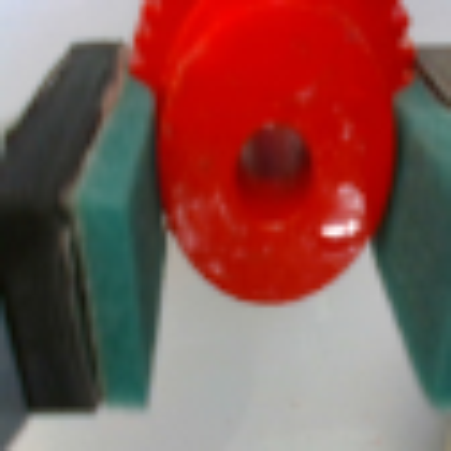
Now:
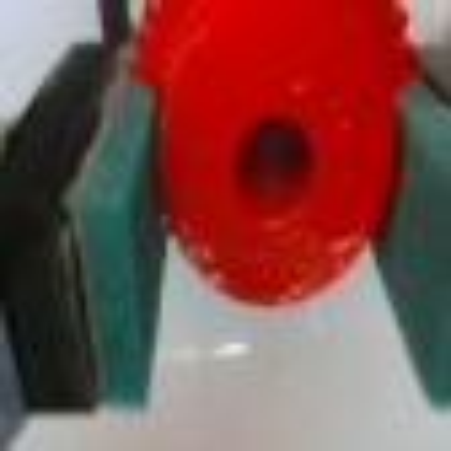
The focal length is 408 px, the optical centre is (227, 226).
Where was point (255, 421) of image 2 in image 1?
out of view
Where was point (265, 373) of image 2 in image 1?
[286, 410]
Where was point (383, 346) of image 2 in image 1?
[403, 376]
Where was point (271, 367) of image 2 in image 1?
[291, 405]
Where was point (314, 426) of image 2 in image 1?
out of view
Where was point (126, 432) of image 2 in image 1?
out of view
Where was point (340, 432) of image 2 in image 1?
out of view
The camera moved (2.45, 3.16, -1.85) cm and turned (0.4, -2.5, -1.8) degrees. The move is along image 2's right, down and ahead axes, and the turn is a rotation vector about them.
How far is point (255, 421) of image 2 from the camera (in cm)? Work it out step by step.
Match in image 1: out of view, so can't triangulate
Estimated depth ≈ 34.1 cm
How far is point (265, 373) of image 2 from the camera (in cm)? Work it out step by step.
Match in image 1: (286, 410)
Lens distortion: too large to triangulate
Estimated depth ≈ 32.6 cm
